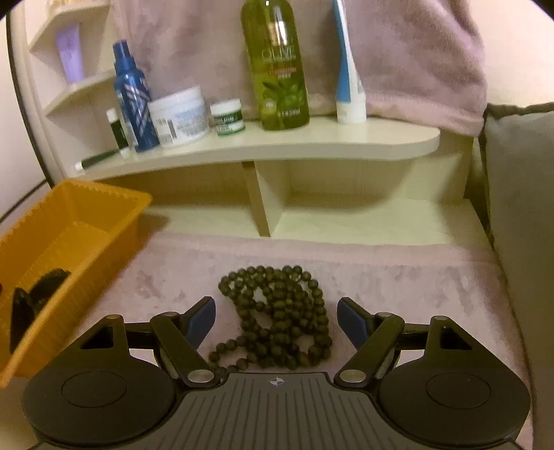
<question>What margin of depth does pixel (176, 67) have over pixel (193, 356)? (Unit: centimetres)</question>
<answer>Approximately 18.1cm.</answer>
<question>I'm trying to figure out if pixel (468, 132) or pixel (340, 357) is closer to the camera. Which?</question>
<answer>Pixel (340, 357).</answer>
<question>Which has the larger distance to the camera, pixel (455, 131) or pixel (117, 201)?</question>
<answer>Pixel (117, 201).</answer>
<question>Pixel (340, 357) is how far from pixel (193, 356)? (Unit: centimetres)</question>
<answer>Approximately 11.6cm.</answer>
<question>For this image, determine the depth of pixel (175, 127). (Unit: centimetres)</question>
<answer>Approximately 24.1cm.</answer>
